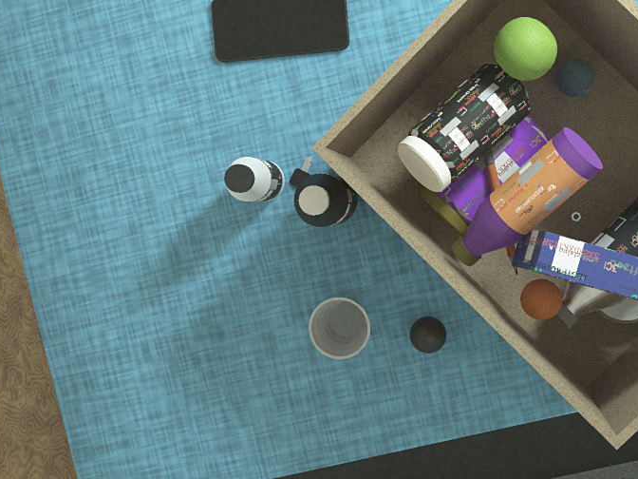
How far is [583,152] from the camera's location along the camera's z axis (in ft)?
2.86

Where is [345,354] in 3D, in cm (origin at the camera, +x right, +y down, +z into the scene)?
(2.9, 12.7, 104.7)

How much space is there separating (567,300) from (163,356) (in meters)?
0.49

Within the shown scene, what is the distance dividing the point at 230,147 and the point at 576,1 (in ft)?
1.41

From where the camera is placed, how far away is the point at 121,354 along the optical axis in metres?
1.16

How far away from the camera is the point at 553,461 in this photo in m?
1.84

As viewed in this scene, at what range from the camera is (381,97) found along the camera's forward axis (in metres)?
0.92

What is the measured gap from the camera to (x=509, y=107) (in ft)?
3.07

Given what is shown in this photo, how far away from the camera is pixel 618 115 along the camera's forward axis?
1.06 m

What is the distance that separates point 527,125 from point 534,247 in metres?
0.16

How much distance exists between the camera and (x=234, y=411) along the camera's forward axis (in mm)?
1143

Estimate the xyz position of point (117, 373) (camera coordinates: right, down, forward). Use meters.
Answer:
(-0.248, 0.164, 1.162)

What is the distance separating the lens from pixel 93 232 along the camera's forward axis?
1159 mm

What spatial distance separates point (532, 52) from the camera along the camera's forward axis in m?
0.89

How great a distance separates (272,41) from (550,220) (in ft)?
1.26

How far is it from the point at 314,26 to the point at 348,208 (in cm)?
22.9

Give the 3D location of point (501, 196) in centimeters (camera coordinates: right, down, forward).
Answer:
(17.7, -4.2, 90.7)
